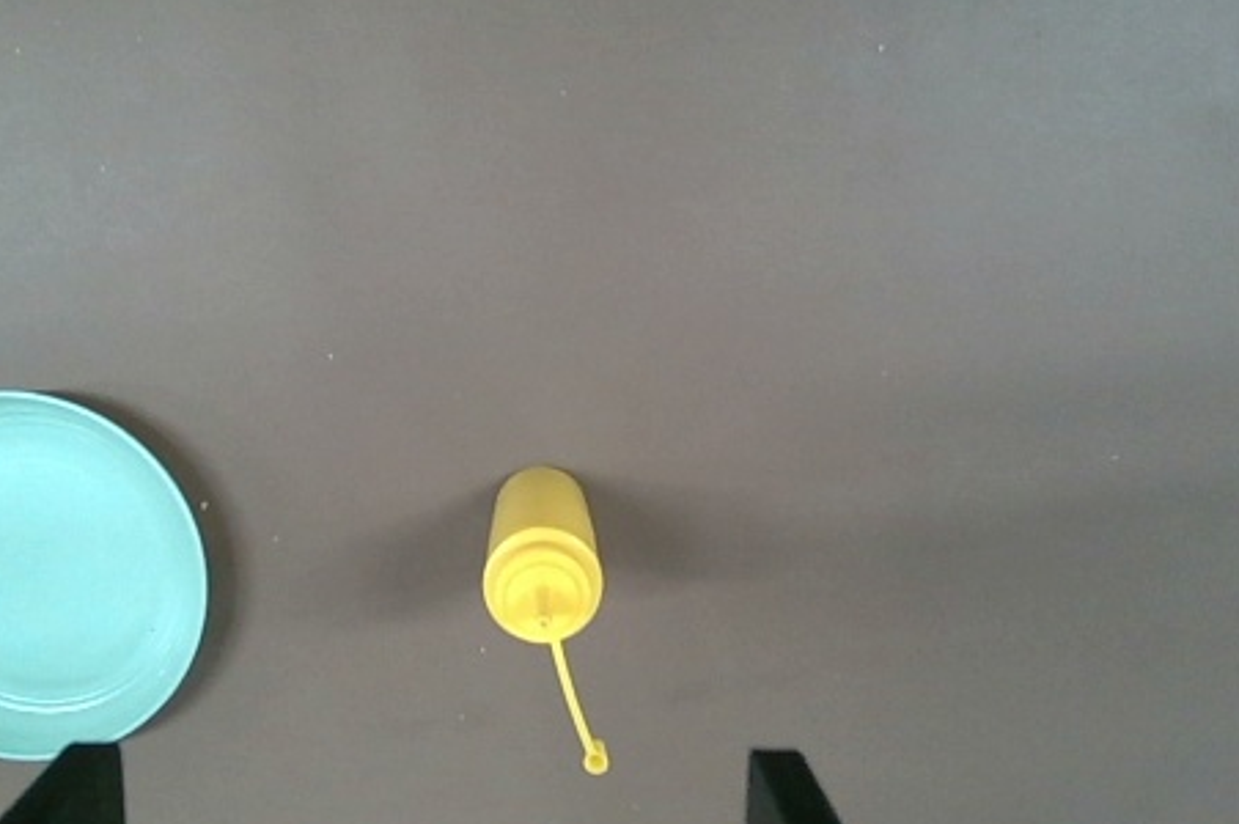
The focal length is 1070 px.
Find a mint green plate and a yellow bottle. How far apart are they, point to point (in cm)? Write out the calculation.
Mint green plate: pixel (17, 547), depth ~ 56.4 cm
Yellow bottle: pixel (542, 572), depth ~ 41.2 cm
Gap across the image ~ 27.6 cm
Depth gap = 56.4 - 41.2 = 15.2 cm
Total distance = sqrt(gap across the image**2 + depth gap**2) = sqrt(27.6**2 + 15.2**2) = 31.5 cm
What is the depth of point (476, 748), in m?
0.582
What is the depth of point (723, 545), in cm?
56.2
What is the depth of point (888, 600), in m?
0.563
